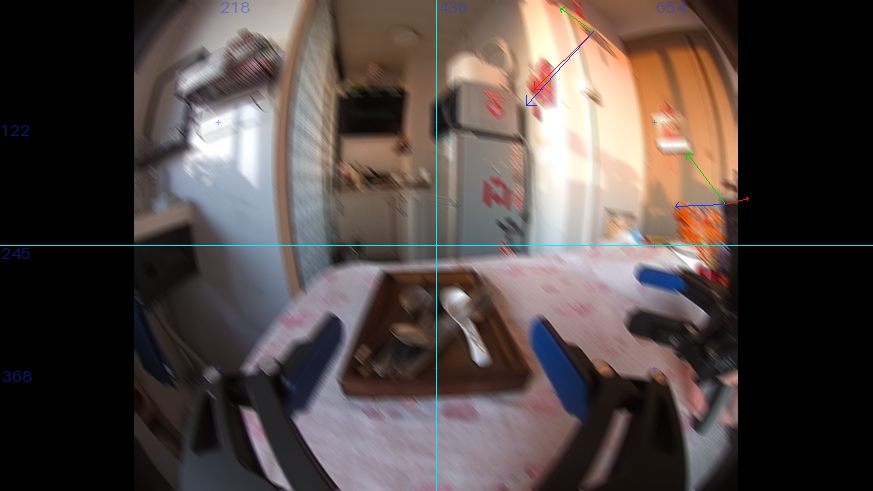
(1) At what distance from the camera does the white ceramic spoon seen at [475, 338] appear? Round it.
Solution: About 10 in
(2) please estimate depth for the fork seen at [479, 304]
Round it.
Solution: About 12 in
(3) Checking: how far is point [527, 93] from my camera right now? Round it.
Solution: About 39 in
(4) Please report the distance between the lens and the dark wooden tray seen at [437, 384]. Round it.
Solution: About 7 in
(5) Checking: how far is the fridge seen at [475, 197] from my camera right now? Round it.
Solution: About 40 in
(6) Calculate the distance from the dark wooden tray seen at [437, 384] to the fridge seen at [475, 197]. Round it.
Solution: About 36 in
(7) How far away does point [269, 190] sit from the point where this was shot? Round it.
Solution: About 22 in
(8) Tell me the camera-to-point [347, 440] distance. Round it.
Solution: About 5 in
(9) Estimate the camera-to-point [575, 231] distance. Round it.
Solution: About 37 in
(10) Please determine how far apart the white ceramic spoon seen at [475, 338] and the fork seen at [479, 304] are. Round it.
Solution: About 3 in
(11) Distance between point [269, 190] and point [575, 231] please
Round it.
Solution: About 48 in
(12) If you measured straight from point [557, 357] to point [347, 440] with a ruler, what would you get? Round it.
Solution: About 7 in
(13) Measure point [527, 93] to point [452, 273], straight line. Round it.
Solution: About 44 in
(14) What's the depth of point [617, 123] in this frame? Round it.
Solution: About 35 in
